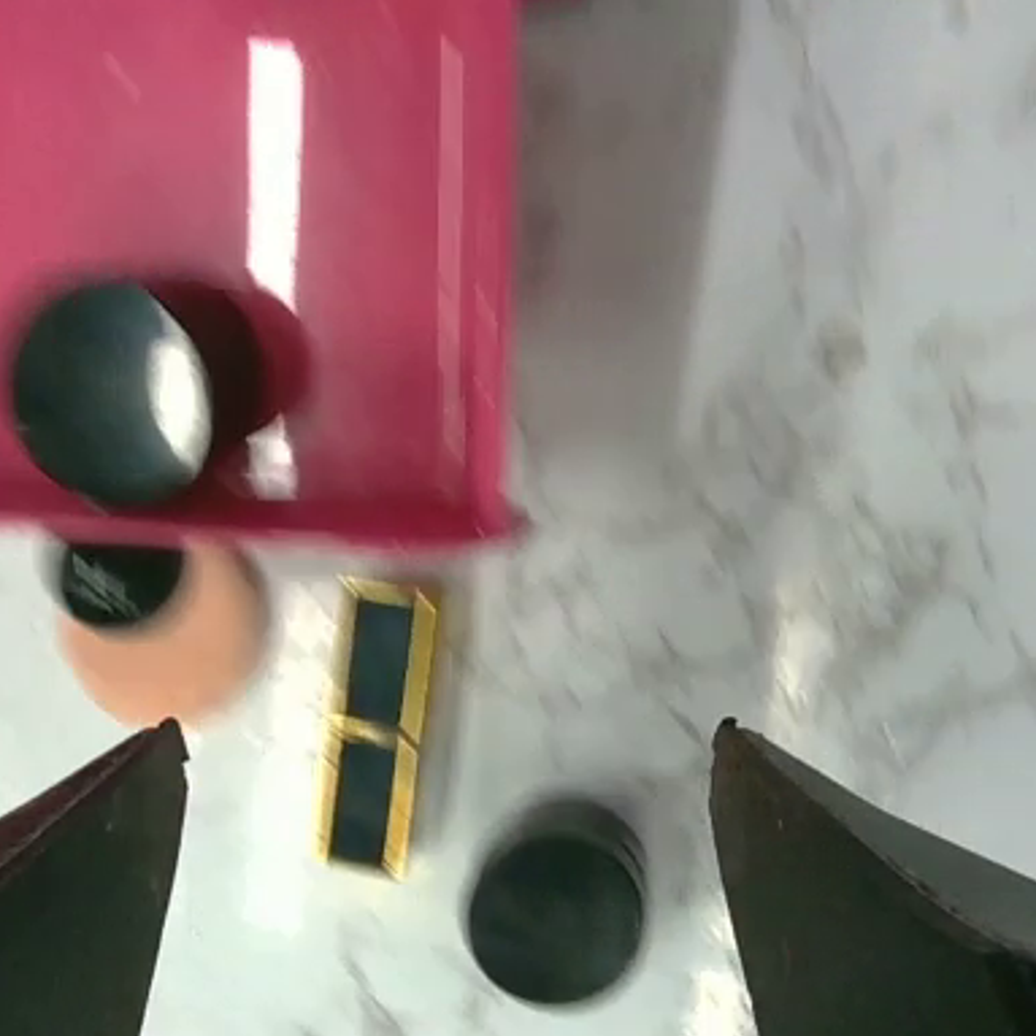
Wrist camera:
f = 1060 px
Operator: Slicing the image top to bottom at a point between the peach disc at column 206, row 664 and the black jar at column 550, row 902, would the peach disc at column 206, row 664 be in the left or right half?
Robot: Left
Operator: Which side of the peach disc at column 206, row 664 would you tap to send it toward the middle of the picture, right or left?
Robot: Left
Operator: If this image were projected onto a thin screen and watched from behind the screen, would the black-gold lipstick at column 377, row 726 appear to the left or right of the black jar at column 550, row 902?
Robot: Right
